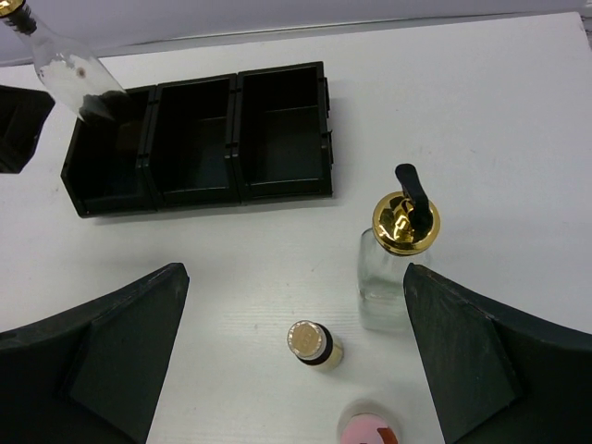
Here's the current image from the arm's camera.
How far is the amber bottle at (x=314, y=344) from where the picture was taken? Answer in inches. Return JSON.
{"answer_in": 11.0}

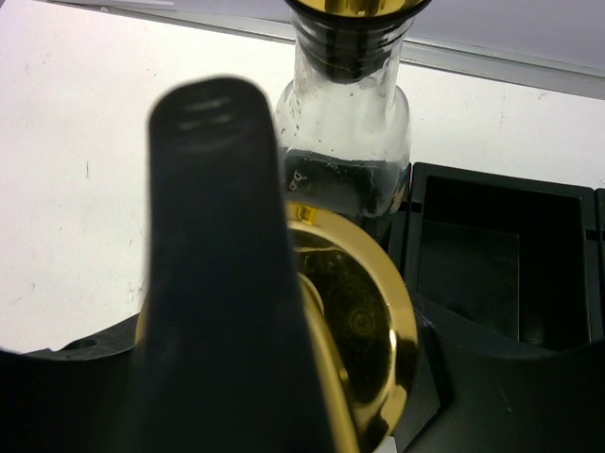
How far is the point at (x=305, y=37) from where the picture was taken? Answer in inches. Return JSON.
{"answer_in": 3.3}

